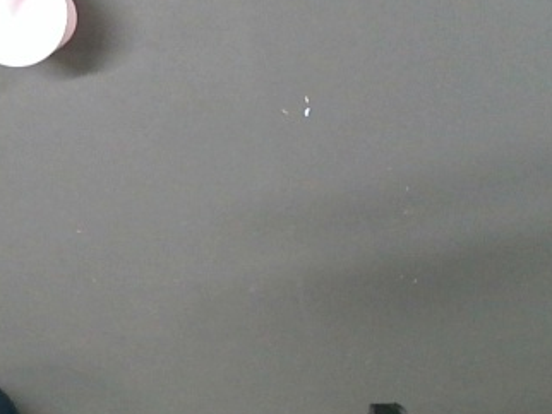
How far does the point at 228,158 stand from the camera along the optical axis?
0.576 metres

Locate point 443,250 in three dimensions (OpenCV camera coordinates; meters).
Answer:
(0.149, 0.039, 0.611)

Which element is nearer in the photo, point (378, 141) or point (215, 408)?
point (378, 141)

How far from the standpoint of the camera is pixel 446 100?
0.579m

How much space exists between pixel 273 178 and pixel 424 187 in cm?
13.3

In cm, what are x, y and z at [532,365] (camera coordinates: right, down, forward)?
(23.9, 14.8, 64.3)

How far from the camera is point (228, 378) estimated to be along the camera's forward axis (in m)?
0.623

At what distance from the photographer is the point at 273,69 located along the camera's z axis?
22.09 inches

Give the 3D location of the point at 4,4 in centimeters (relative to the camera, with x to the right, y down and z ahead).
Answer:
(-20.3, -15.2, 47.8)

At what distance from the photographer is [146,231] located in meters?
0.585

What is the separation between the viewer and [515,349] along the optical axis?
0.638 m

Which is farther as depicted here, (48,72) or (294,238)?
(294,238)

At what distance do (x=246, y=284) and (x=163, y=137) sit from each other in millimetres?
152

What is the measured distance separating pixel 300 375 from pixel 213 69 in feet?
0.962

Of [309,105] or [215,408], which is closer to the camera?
[309,105]

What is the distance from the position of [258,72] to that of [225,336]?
0.790 feet

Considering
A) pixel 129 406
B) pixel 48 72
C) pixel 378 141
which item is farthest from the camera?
pixel 129 406

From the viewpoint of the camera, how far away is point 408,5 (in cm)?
55.8

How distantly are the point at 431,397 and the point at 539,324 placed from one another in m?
0.121

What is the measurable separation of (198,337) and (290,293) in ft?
0.311

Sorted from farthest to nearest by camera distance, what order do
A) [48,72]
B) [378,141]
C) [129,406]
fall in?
[129,406], [378,141], [48,72]

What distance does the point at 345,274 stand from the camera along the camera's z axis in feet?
1.998

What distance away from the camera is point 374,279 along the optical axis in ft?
2.008
